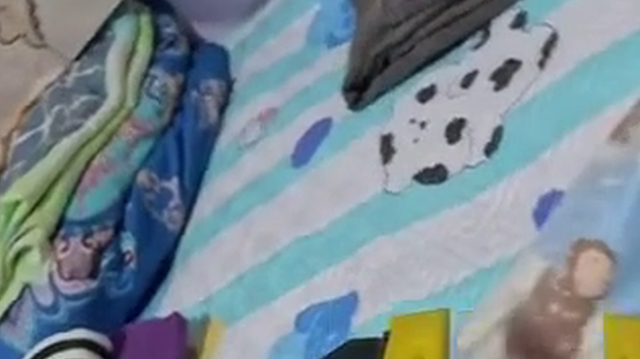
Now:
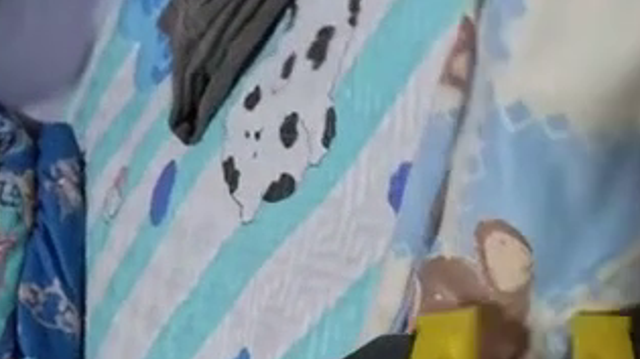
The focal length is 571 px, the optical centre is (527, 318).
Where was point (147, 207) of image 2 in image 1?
[289, 149]
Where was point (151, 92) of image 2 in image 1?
[321, 52]
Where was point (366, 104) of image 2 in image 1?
[534, 134]
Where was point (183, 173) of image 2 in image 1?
[338, 132]
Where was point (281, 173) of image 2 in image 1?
[437, 163]
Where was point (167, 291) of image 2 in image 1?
[289, 225]
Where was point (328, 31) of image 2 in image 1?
[514, 63]
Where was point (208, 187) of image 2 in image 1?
[360, 152]
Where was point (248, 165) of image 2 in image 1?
[406, 146]
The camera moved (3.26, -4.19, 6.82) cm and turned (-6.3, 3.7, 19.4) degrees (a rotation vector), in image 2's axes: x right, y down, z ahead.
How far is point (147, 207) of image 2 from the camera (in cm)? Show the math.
In image 1: (289, 149)
Lens distortion: too large to triangulate
Estimated depth ≈ 62.5 cm
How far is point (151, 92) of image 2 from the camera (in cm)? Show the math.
In image 1: (321, 52)
Lens distortion: too large to triangulate
Estimated depth ≈ 70.3 cm
